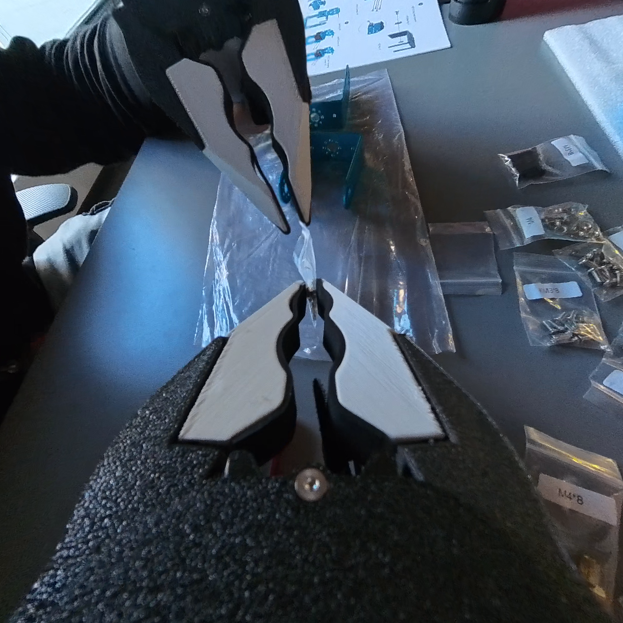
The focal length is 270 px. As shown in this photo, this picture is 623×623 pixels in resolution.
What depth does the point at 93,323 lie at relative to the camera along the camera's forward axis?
0.225 metres

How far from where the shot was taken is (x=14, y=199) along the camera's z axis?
0.326 m

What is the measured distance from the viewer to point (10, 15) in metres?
1.436

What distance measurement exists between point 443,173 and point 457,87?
4.47 inches

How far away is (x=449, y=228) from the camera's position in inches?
7.70

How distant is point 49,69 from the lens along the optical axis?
0.286m

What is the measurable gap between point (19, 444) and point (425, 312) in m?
0.292

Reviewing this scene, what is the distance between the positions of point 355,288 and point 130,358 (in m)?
0.173

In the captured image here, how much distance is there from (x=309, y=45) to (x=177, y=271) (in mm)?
337

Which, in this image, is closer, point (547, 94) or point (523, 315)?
point (523, 315)

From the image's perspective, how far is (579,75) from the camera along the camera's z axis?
8.91 inches

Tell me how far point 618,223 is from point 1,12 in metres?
2.617

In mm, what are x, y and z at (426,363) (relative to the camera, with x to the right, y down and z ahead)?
(35, 16, 83)

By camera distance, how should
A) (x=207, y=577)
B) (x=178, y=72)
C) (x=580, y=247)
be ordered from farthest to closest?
(x=580, y=247) → (x=178, y=72) → (x=207, y=577)

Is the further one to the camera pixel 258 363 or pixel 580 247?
pixel 580 247

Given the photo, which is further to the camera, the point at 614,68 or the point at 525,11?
the point at 525,11

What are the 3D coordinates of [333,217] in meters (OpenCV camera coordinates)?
(0.018, -0.077, 0.221)

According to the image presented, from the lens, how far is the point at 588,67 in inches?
8.97

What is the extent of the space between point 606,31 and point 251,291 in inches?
15.50

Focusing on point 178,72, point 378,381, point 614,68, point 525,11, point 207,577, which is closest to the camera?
point 207,577

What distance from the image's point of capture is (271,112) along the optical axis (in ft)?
0.494

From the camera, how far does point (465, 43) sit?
0.927 feet

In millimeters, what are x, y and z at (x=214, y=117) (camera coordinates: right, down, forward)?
(-53, -106, 149)
